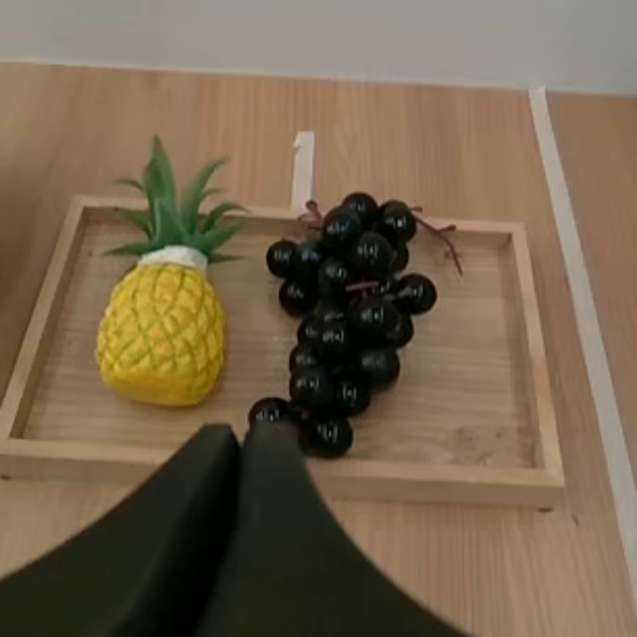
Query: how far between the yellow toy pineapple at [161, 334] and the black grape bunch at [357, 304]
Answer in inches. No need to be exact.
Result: 4
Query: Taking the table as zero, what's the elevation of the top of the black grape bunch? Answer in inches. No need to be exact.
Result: 3
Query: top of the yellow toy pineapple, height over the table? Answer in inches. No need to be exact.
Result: 3
